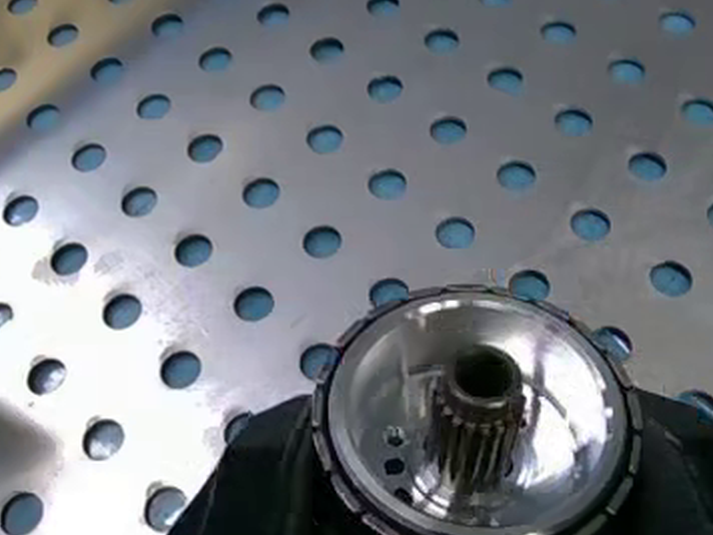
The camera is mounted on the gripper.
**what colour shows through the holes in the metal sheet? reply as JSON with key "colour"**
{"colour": "blue"}

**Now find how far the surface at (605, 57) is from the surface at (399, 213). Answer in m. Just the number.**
0.05

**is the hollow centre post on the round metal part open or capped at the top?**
It's open at the top.

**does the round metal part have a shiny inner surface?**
Yes, it's shiny.

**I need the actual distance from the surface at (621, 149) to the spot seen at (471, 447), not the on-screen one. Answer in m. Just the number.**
0.08

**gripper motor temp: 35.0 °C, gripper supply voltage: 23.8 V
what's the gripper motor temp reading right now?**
The gripper motor temperature is 35.0 °C.

